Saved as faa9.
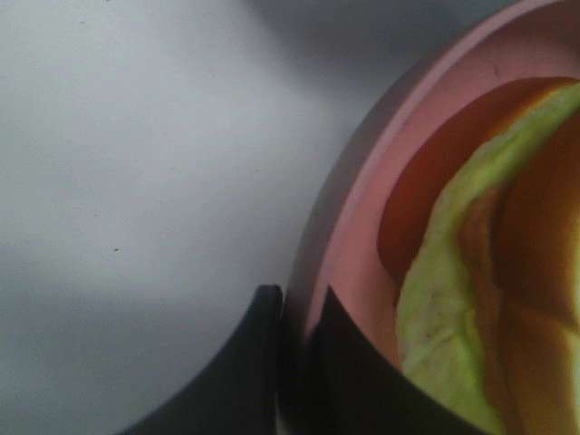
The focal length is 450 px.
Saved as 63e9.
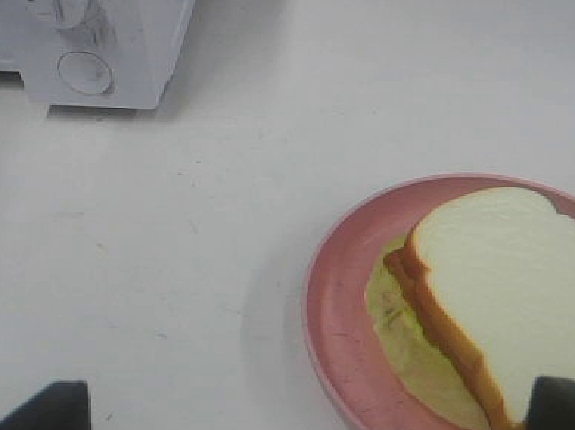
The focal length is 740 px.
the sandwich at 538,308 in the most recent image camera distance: 14.4 inches
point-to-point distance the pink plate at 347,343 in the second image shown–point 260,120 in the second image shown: 8.1 inches
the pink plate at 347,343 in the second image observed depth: 16.1 inches
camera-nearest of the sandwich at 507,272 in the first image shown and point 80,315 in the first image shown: the sandwich at 507,272 in the first image shown
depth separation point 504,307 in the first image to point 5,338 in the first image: 3.3 inches
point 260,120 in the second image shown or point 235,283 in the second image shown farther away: point 260,120 in the second image shown
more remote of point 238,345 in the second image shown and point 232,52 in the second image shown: point 232,52 in the second image shown
